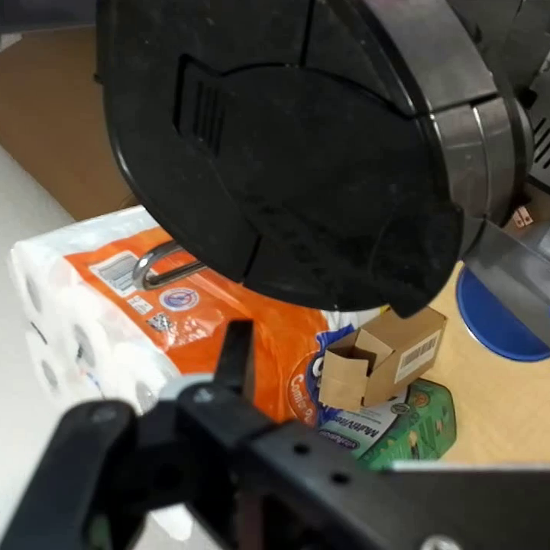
Q1. How long do you think the cardboard box @ (380, 357) is? Round it.
A1. about 15 cm

Q2. Work out how far the cardboard box @ (380, 357) is from the camera's viewpoint. Round it.
A2. about 53 cm

